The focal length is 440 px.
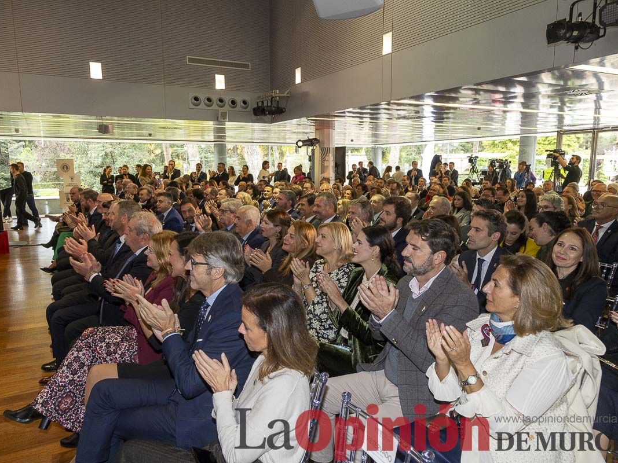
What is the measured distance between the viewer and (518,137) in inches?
682

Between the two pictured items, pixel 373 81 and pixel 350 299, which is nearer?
pixel 350 299

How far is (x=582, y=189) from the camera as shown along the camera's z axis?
48.8ft

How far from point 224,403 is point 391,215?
3338 millimetres

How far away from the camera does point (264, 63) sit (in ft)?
44.1

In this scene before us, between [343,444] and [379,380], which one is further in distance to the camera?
[379,380]

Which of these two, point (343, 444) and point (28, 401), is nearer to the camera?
point (343, 444)

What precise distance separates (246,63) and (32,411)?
11.9 metres

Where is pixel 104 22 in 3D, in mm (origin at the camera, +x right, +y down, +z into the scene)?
(-5214, -5338, 11131)

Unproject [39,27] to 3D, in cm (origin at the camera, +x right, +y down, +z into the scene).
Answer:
(-642, -486, 1035)

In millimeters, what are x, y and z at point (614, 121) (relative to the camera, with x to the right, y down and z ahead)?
(7969, -2868, 11805)

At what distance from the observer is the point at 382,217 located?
474cm

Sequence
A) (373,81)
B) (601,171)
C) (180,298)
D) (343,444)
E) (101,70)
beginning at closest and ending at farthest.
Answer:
1. (343,444)
2. (180,298)
3. (373,81)
4. (101,70)
5. (601,171)

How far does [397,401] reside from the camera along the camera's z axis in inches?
87.3

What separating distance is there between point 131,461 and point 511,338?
1.68m

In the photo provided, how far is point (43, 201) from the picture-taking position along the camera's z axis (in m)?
15.7

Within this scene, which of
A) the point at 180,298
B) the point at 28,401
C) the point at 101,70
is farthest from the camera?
the point at 101,70

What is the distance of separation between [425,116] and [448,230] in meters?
9.53

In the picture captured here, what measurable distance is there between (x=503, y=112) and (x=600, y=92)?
2.83 m

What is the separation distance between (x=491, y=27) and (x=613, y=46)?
1.97m

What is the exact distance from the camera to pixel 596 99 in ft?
27.1

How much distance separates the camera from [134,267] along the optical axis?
10.8 ft

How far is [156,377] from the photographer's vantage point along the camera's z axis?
7.61 ft
